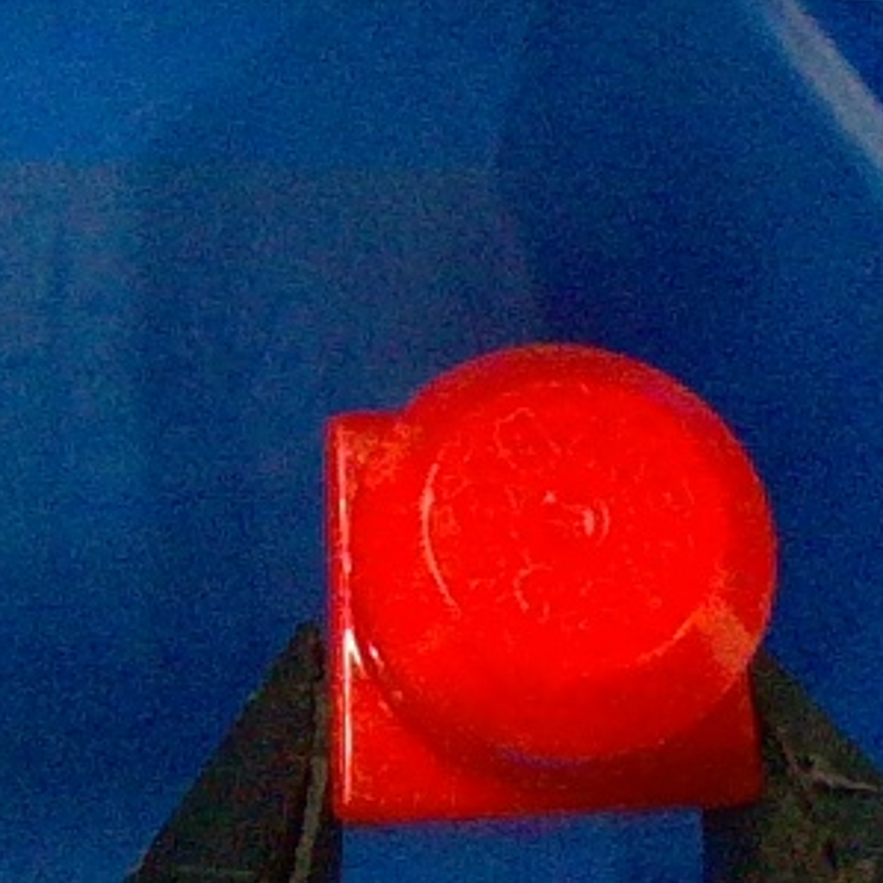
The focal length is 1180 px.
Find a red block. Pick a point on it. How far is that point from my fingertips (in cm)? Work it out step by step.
Where the fingertips would meet: at (516, 661), depth ≈ 10.1 cm
Red block: at (541, 583), depth ≈ 7.9 cm
Ahead = object depth − fingertip depth = 7.9 − 10.1 = -2.2 cm
Right of the fingertips ≈ 0.0 cm
Down from the fingertips ≈ -1.0 cm
Total distance = √(ahead² + right² + down²) = √((-2.2)² + 0.0² + (-1.0)²) = 2.4 cm
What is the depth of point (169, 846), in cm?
7.2
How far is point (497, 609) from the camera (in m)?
0.078
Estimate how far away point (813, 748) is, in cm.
7.7
